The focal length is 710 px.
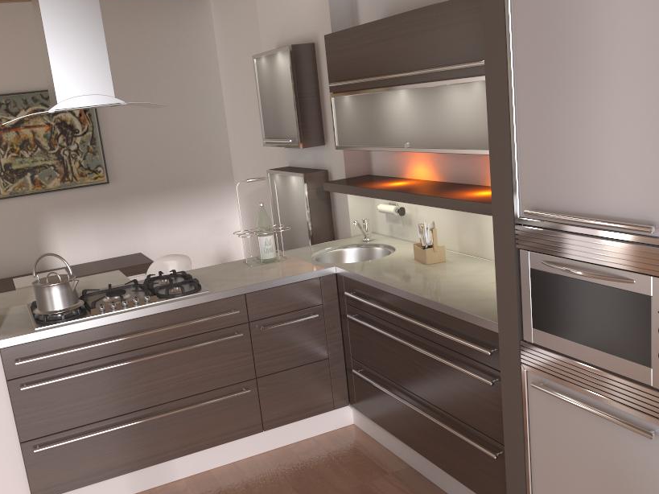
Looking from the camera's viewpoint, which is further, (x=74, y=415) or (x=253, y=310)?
(x=253, y=310)

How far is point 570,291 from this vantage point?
211 cm

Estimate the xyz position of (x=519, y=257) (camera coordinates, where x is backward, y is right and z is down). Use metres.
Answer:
(-2.30, 0.60, 0.04)

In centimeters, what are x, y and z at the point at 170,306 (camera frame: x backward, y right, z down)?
(-322, -72, 27)

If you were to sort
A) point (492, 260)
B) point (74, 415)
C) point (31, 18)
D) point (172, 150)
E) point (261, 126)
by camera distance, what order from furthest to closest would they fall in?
point (172, 150) > point (31, 18) > point (261, 126) > point (492, 260) > point (74, 415)

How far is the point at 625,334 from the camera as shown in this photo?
1.96m

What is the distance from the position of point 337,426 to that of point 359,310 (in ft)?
2.49

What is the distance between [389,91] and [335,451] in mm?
1780

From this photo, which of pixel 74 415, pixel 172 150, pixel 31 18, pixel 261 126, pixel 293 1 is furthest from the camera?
pixel 172 150

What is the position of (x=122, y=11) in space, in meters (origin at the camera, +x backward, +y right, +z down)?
(-5.80, -1.69, -1.92)

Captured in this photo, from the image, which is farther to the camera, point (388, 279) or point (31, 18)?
point (31, 18)

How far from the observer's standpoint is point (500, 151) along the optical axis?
2265 millimetres

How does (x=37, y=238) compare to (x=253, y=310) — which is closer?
(x=253, y=310)

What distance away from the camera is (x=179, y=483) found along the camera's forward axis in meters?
3.40

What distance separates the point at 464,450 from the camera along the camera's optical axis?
283 centimetres

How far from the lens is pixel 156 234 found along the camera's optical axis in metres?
6.18

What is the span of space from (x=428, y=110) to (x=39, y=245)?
3.91 m

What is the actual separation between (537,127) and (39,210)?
466 centimetres

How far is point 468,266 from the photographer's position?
3307 mm

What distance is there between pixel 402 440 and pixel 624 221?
5.69 feet

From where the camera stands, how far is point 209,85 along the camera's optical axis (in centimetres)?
621

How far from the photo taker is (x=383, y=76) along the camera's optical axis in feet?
10.7

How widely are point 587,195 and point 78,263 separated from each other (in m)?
4.83
